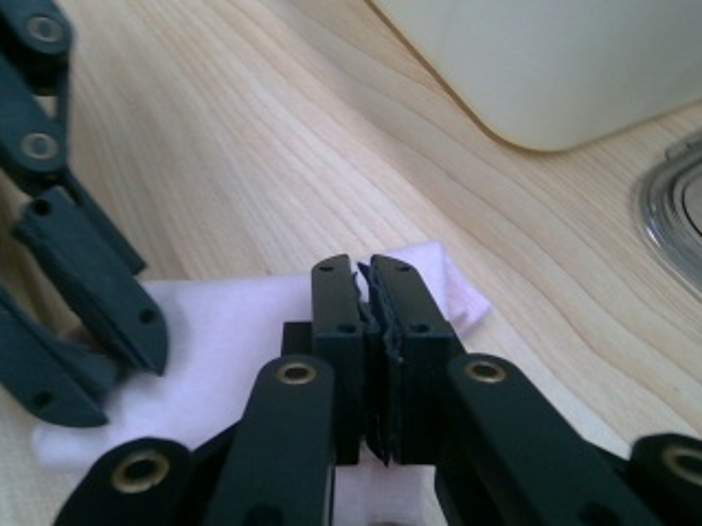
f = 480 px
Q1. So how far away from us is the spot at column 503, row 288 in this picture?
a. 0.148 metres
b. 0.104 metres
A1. a

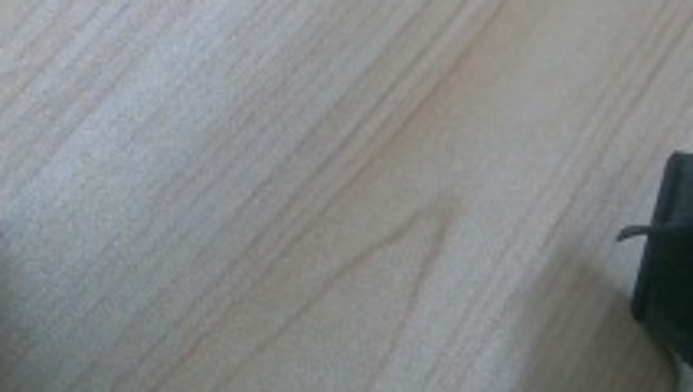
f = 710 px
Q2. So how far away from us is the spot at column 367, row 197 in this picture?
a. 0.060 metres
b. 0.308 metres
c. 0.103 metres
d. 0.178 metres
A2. c

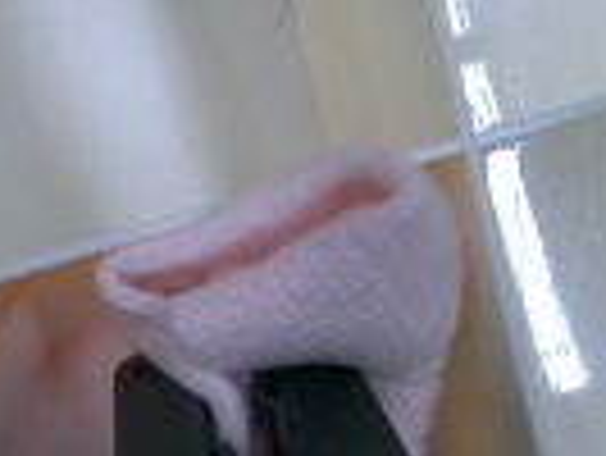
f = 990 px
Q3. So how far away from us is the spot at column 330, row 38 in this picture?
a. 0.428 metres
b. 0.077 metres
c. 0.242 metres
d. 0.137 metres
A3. d

